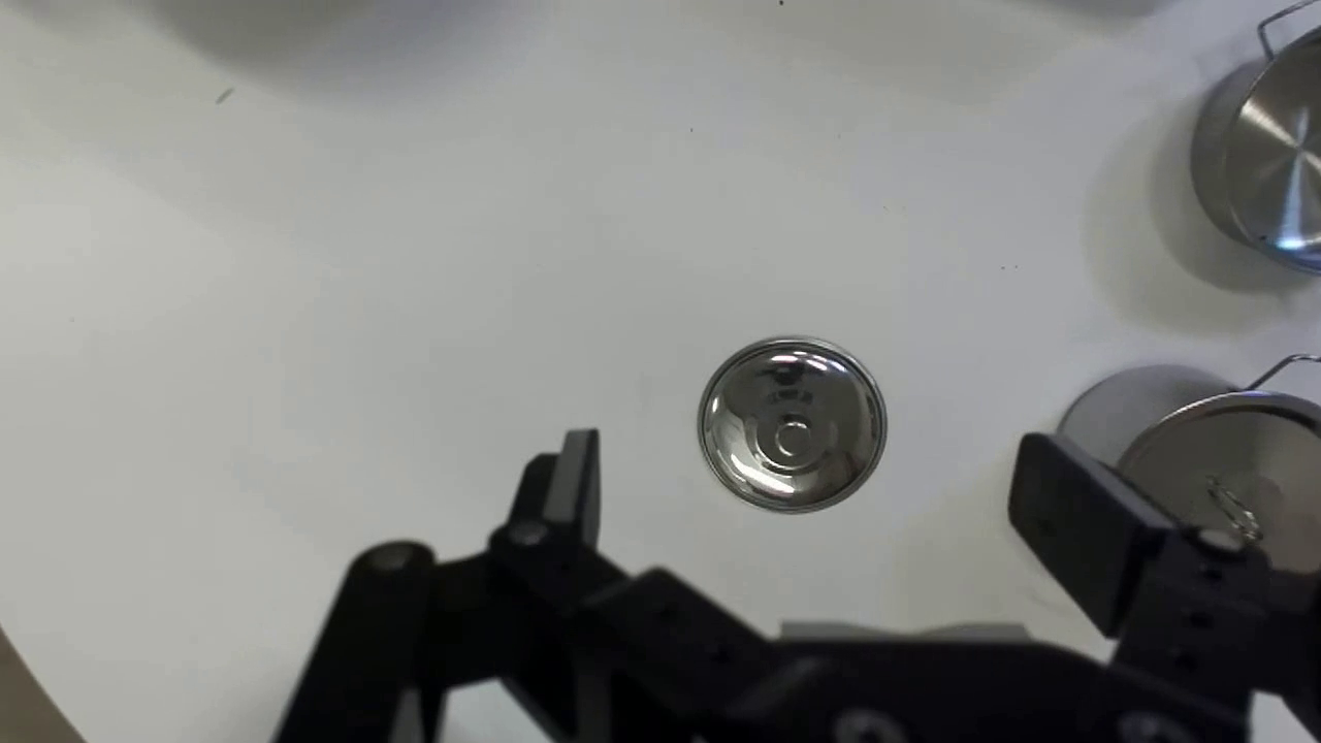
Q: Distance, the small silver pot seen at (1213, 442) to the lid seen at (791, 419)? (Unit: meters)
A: 0.175 m
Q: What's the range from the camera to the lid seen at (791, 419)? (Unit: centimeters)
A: 38.5 cm
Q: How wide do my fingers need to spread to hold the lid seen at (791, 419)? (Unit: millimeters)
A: 94 mm
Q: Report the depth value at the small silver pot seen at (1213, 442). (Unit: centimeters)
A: 30.2 cm
